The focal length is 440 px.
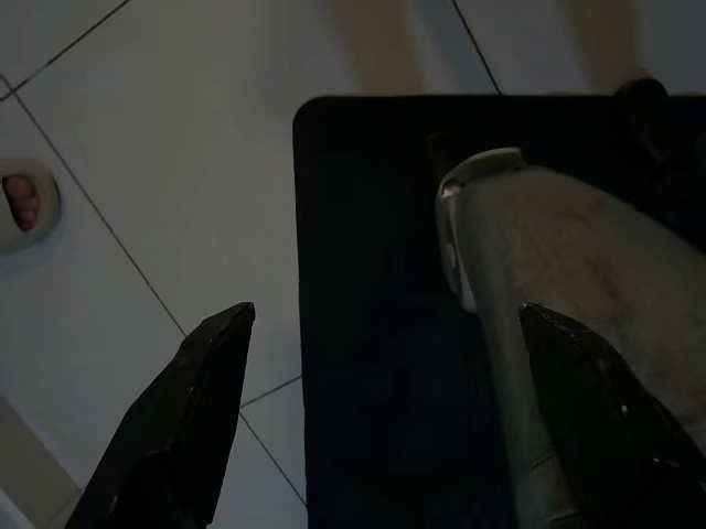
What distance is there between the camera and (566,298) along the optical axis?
11.4 centimetres

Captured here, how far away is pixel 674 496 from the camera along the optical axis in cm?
6.5

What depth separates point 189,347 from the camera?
8.6 cm

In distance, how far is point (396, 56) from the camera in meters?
0.577

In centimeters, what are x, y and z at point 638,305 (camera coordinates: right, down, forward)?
(7.0, 1.0, 10.8)

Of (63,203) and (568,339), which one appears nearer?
(568,339)

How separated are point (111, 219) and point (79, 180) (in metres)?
0.069

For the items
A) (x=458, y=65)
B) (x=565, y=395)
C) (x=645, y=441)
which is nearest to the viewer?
(x=645, y=441)

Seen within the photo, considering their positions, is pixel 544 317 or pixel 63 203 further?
pixel 63 203

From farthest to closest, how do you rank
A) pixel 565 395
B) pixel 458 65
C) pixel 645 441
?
pixel 458 65, pixel 565 395, pixel 645 441

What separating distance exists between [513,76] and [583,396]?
1.925 feet

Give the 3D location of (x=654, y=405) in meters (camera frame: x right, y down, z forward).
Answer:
(0.050, 0.023, 0.072)

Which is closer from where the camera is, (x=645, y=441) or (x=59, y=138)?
(x=645, y=441)

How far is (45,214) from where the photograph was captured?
602 millimetres

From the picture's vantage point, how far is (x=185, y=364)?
3.16 inches

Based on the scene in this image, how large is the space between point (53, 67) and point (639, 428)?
747mm

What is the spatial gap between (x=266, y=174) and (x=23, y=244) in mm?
363

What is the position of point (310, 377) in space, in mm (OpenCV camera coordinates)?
(-63, 167, 655)

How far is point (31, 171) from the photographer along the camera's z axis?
1.946 ft

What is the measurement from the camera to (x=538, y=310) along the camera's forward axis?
0.104 meters

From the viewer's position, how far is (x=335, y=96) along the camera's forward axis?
585mm

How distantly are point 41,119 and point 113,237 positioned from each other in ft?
0.602

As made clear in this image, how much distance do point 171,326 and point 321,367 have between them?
232 mm
